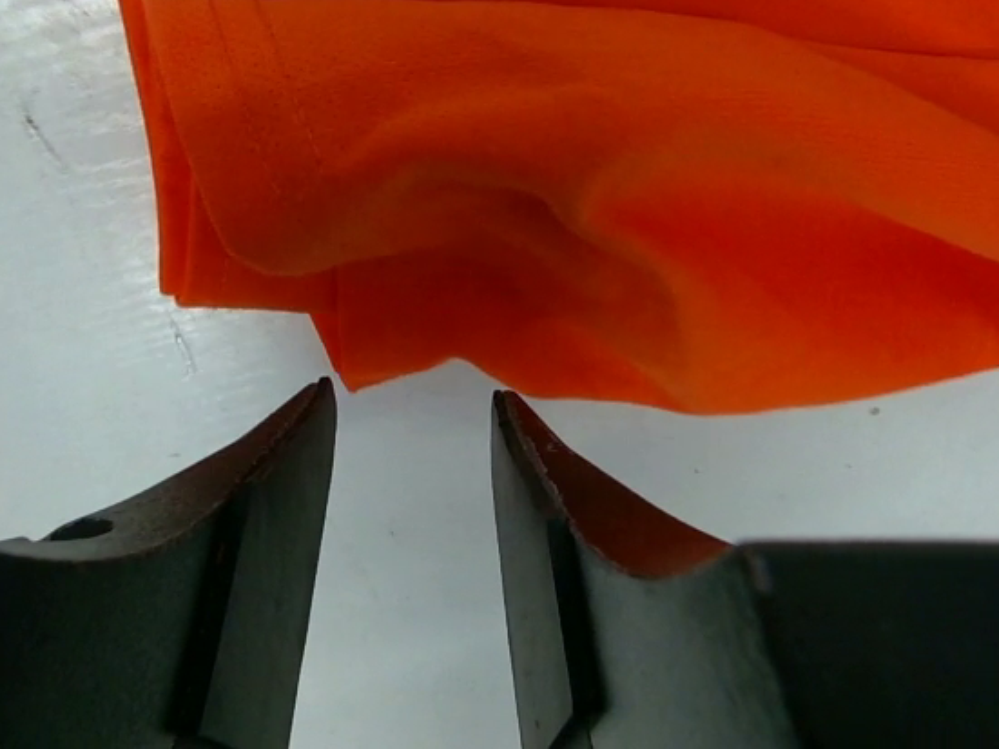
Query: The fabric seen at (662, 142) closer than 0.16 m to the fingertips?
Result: Yes.
